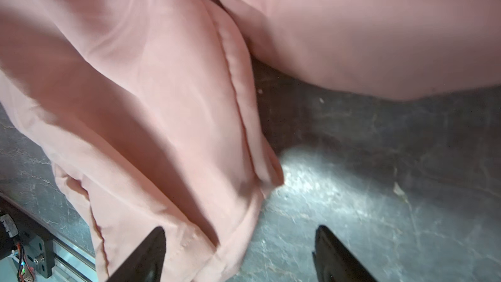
### distance from fingertips to the thin pink fabric at [113, 59] (cm)?
12.5 cm.

